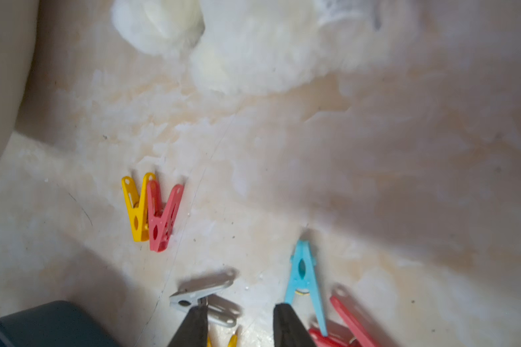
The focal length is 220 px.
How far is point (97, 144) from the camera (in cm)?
22.5
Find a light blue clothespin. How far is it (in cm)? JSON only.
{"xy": [303, 282], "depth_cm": 14.4}
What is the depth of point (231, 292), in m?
0.17
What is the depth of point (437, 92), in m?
0.13
